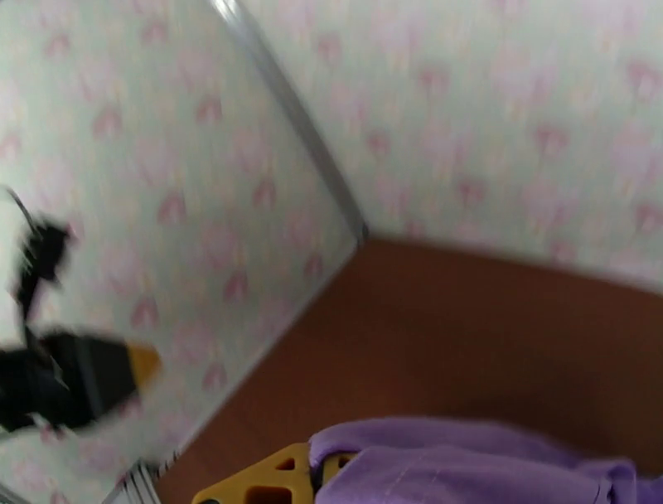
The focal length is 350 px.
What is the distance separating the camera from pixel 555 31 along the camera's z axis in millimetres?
248

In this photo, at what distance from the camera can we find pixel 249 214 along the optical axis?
25.53 inches

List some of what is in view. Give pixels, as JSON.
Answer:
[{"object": "purple shirt", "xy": [464, 464]}]

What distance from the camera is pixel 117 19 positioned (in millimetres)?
379

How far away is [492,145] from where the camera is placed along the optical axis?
44.9 centimetres

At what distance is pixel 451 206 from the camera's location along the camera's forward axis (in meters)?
0.608

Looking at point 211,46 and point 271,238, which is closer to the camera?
point 211,46

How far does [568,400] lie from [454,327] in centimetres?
21.1

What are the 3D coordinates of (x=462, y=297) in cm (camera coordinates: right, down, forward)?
(21.6, 3.4, 51.7)

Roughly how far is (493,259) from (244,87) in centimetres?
54.7

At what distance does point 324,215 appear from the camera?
29.93 inches

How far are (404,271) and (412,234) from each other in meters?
0.154

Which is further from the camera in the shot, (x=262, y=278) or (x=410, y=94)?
(x=262, y=278)

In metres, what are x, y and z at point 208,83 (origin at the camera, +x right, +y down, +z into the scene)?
(-0.208, -0.345, 0.530)

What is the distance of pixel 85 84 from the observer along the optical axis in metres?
0.389

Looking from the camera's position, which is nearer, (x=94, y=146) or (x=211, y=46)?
(x=94, y=146)

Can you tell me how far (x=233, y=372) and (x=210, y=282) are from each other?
0.651 feet

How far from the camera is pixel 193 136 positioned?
0.542 meters
